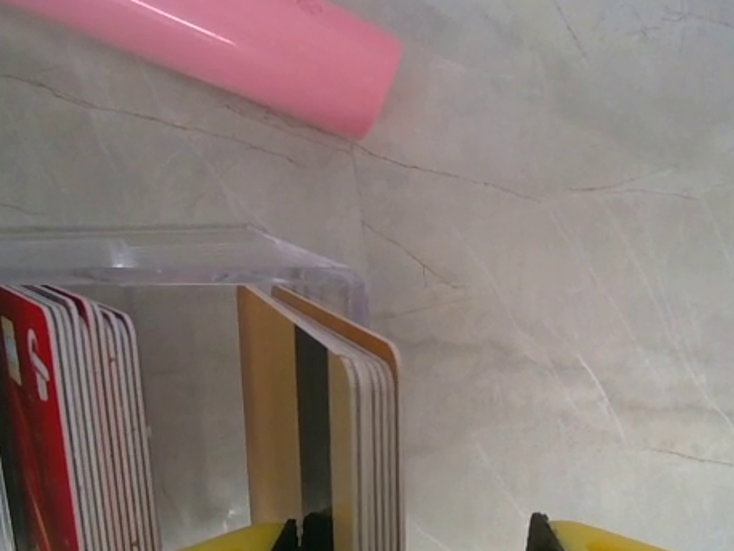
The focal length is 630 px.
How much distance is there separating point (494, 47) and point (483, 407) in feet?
0.280

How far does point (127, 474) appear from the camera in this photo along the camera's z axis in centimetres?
9.1

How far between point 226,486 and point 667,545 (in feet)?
0.394

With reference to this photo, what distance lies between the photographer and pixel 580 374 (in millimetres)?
155

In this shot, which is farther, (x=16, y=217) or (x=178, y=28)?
(x=16, y=217)

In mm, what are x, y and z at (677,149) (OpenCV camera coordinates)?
(74, -30, 148)

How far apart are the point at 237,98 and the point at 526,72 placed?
2.57 inches

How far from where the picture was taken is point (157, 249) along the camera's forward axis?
14.7cm

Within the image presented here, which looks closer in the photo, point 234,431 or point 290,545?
point 290,545

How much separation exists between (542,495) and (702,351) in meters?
0.056

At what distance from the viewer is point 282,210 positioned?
0.147 meters

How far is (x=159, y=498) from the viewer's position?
15.6cm

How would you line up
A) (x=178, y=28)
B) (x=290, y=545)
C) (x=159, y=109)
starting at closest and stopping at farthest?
(x=290, y=545) → (x=178, y=28) → (x=159, y=109)

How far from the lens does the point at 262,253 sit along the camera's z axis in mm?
148

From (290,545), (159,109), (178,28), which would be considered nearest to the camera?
(290,545)

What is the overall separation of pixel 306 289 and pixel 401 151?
0.126ft

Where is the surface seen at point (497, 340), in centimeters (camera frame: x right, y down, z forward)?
(3.2, 1.6, 15.3)

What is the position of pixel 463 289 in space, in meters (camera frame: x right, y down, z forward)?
(0.023, 0.003, 0.151)

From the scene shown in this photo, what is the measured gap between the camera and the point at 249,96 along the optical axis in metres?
0.131

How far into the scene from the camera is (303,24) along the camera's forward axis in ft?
0.395

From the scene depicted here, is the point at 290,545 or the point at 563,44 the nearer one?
the point at 290,545

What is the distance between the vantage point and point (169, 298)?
14.9 centimetres

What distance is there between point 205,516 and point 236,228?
0.073m
